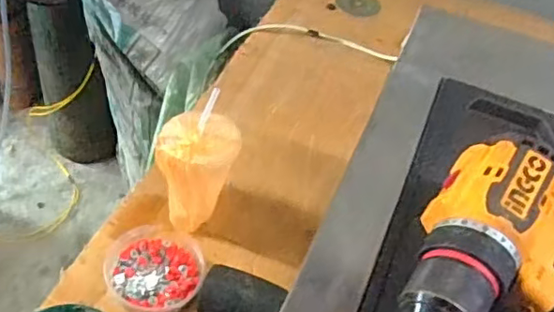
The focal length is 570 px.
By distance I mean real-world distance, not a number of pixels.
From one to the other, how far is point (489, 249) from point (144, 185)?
0.550m

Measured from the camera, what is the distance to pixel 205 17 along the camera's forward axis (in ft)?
4.100

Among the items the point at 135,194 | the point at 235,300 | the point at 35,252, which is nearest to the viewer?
the point at 235,300

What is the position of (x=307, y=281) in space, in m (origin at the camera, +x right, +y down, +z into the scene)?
(0.017, 0.078, 0.350)

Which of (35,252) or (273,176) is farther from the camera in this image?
(35,252)

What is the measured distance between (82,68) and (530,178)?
136.9 cm

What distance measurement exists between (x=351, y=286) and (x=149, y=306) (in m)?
0.330

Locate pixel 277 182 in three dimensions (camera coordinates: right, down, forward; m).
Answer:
(-0.004, 0.038, 0.791)

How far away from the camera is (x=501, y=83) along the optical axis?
1.846 feet

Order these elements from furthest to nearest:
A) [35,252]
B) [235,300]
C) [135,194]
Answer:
[35,252], [135,194], [235,300]

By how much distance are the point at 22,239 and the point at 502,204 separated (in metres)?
1.512

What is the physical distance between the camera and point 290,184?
2.603 ft

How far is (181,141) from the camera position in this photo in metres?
0.647

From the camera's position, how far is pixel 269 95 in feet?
3.033

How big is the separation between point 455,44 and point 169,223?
1.270ft

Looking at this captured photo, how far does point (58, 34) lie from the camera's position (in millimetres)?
1459

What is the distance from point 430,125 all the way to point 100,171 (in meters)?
1.458

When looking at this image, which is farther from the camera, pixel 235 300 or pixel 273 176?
pixel 273 176

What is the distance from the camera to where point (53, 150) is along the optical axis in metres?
1.834

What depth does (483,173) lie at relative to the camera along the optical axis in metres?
0.351

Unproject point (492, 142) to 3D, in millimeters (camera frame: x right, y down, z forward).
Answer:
(129, -7, 368)

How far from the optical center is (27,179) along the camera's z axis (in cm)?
176.1
